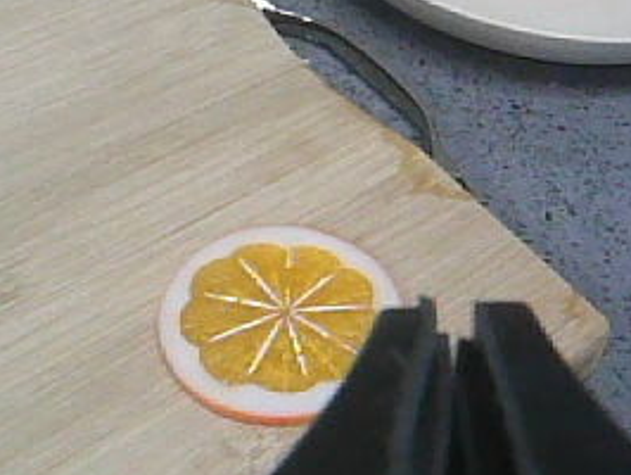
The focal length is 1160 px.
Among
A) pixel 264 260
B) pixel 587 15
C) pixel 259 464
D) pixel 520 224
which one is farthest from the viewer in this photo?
pixel 587 15

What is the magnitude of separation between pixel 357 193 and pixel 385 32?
0.314 feet

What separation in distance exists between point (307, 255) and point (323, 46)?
10.8cm

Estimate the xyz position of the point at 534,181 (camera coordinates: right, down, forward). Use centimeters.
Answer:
(6.6, -1.6, 34.8)

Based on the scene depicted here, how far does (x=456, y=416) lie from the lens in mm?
121

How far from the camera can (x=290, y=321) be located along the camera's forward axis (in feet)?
0.939

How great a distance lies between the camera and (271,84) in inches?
13.71

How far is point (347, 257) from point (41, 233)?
78 mm

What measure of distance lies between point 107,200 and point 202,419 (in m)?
0.072

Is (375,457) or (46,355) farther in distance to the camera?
(46,355)

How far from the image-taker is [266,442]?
0.883 feet

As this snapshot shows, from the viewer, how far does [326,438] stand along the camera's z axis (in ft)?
0.311

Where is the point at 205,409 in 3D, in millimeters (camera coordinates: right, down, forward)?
(-24, 38, 275)

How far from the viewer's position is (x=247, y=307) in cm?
28.9

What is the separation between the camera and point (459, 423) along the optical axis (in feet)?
0.393

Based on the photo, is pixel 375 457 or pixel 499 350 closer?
pixel 375 457

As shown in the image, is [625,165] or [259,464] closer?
[259,464]

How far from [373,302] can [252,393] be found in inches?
1.50

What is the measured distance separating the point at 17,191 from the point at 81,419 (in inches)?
2.89

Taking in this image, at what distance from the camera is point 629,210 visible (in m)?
0.342

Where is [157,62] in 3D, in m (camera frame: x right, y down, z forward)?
(-0.047, -0.052, 0.353)

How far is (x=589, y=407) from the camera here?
3.86 inches

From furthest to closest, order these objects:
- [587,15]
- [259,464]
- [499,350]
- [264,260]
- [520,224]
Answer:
[587,15], [520,224], [264,260], [259,464], [499,350]
